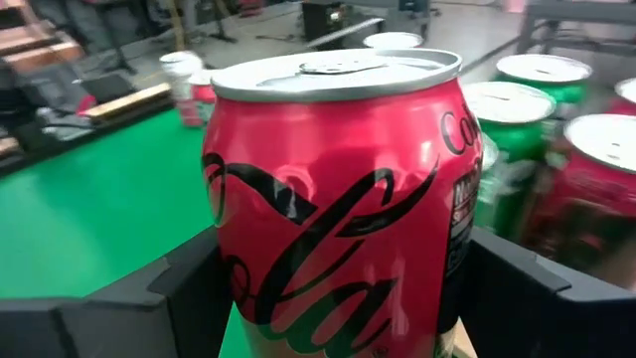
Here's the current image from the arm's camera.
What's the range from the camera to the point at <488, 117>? The camera is 188 mm from the point at <488, 117>.
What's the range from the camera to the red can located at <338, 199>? The camera is 59 mm from the red can located at <338, 199>.
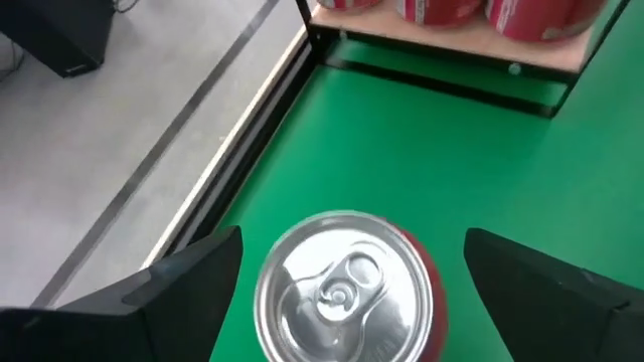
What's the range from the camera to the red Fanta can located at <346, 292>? The camera is 128 mm from the red Fanta can located at <346, 292>.
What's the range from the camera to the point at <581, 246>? The camera is 193 mm from the point at <581, 246>.
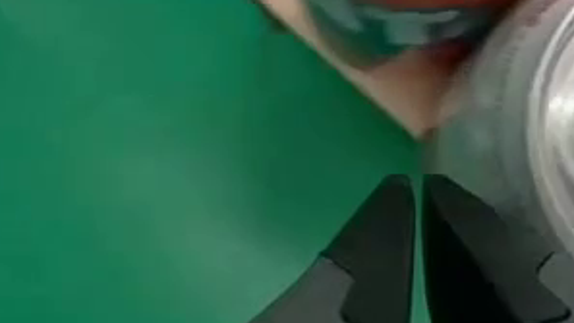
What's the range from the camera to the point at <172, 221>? The camera is 267 mm from the point at <172, 221>.
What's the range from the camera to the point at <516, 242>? The camera is 75 mm from the point at <516, 242>.
